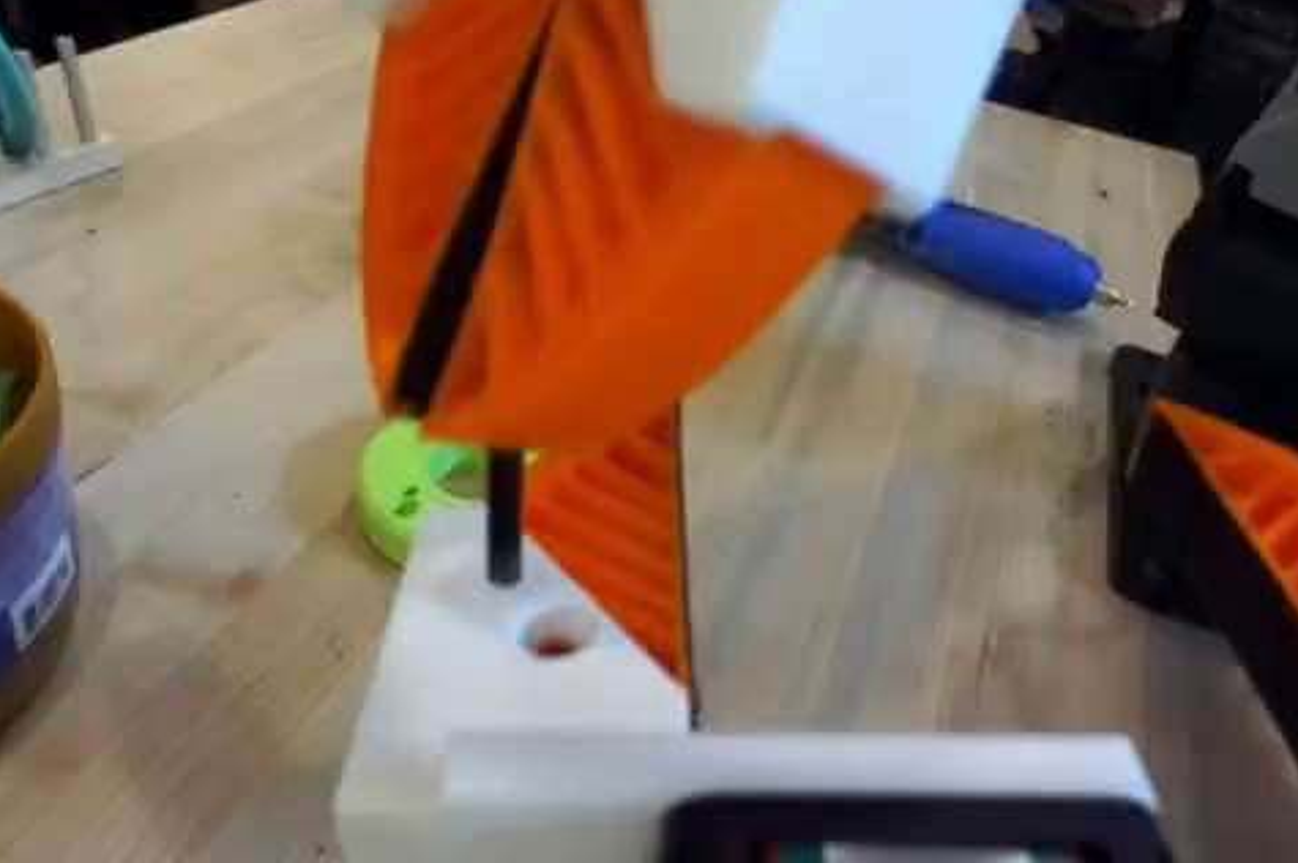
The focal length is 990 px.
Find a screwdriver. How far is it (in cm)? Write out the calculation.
Pixel: (1015, 263)
Endpoints: (985, 296), (1011, 218)
Apparent span = √((1011 − 985)² + (296 − 218)²) = 82 px
Real span ≈ 4.8 cm
Distance from the camera = focal length × real span ÷ apparent span = 990 × 4.8 ÷ 82 = 58.0 cm
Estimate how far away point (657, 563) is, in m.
0.15
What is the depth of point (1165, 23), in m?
1.95
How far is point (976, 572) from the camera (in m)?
0.41
